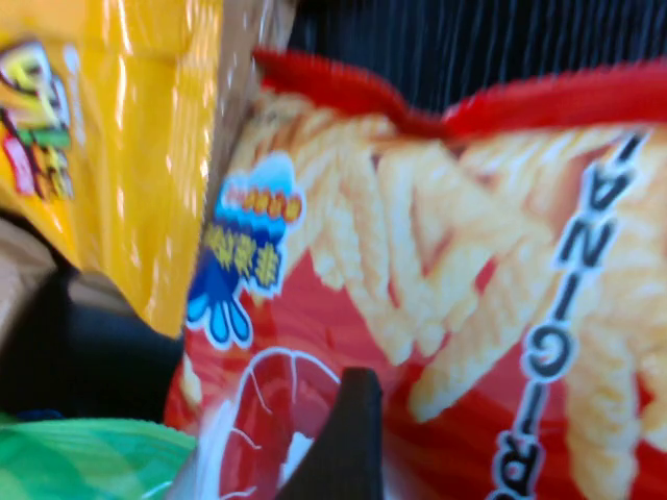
Prompt: Depth estimate for the surface at column 92, row 293, please.
Response: 229 millimeters

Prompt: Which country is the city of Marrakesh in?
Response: Marrakesh is in Morocco.

Prompt: Range to the surface at column 369, row 225?
Response: 121 millimeters

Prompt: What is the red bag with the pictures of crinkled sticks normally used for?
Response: Holding snack food

Prompt: How far away from the viewer does the red snack bag at pixel column 469, row 313 sit?
Response: 108 millimeters

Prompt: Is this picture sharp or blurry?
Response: Blurry

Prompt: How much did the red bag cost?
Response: I can't tell the price of the red bag from the photo.

